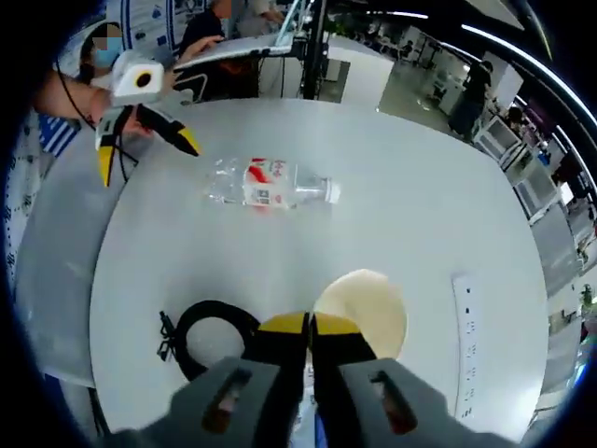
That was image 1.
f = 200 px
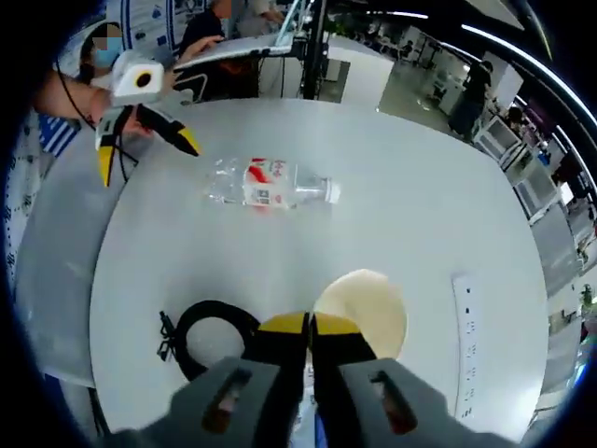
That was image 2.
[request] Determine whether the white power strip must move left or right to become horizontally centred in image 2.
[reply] left
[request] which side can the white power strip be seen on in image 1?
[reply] right
